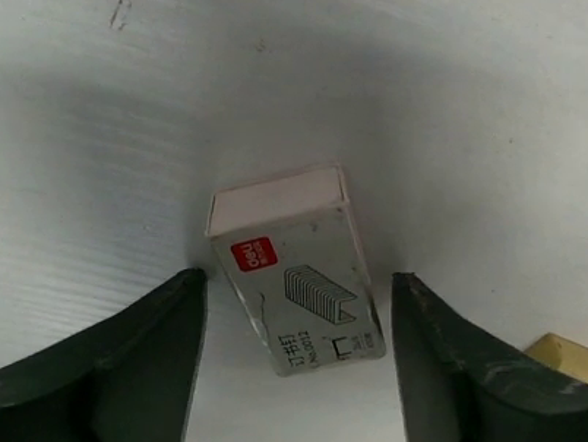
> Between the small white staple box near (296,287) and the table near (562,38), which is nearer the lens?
The table
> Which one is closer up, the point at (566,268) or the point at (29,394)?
The point at (29,394)
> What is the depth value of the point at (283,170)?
128 millimeters
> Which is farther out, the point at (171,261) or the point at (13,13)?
The point at (171,261)
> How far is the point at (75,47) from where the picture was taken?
109 millimeters
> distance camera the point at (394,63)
111 millimeters
